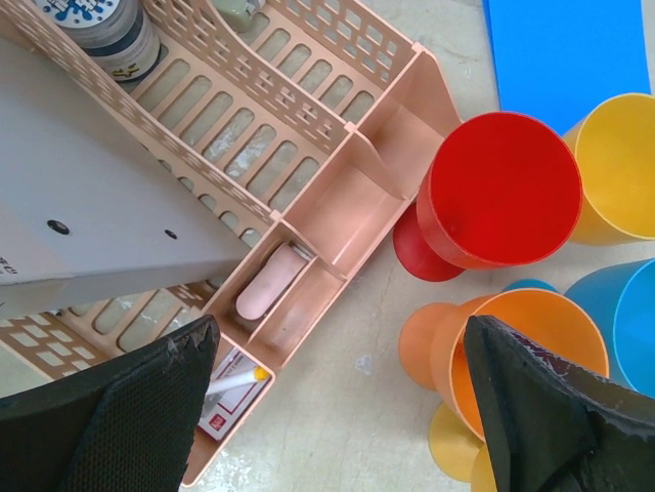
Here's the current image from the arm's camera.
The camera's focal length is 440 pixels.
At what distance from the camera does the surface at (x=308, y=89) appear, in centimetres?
Approximately 40.1cm
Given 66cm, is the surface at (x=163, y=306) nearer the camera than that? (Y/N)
Y
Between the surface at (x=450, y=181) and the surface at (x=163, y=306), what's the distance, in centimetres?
Approximately 24.9cm
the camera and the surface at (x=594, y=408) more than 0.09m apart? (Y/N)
N
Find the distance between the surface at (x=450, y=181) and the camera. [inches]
Approximately 10.9in
